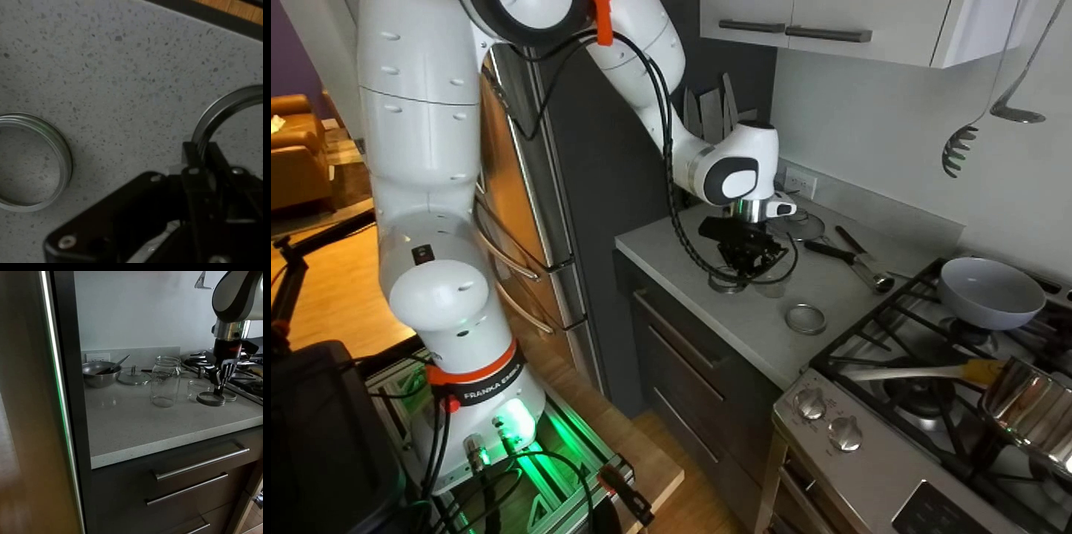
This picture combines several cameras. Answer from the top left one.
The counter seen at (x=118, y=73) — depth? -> 21.3cm
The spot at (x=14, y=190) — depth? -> 25.6cm
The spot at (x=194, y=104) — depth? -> 21.6cm
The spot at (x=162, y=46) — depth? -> 20.4cm
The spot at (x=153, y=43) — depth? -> 20.3cm
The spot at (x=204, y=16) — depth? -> 22.1cm
